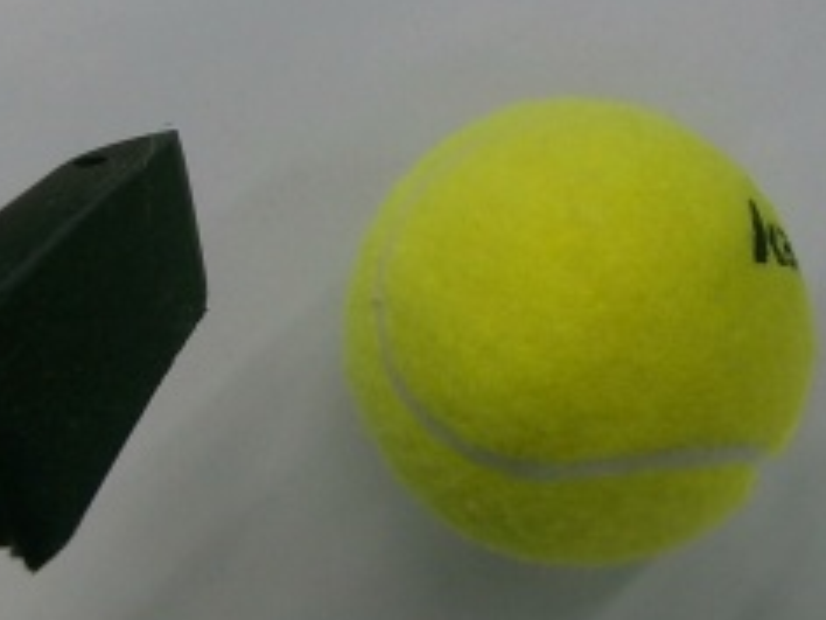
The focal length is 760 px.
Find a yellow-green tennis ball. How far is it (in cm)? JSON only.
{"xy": [582, 320], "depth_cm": 8.1}
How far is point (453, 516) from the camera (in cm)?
9.5
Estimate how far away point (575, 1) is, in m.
0.162
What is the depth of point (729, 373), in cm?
8.5
